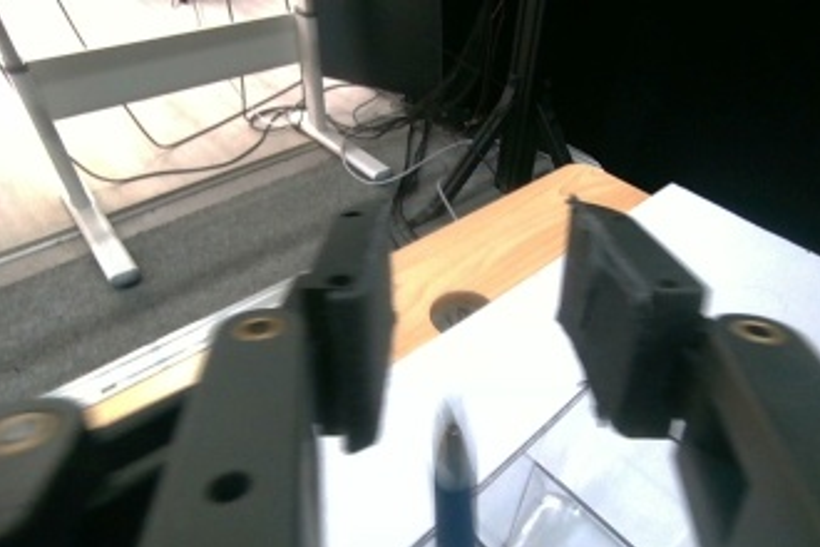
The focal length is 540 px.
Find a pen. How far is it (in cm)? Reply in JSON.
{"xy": [455, 510], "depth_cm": 14.2}
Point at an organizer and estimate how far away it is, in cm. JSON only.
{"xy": [587, 498], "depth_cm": 27.0}
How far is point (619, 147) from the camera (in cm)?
133.8
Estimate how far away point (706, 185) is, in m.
1.18
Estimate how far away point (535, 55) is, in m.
1.34
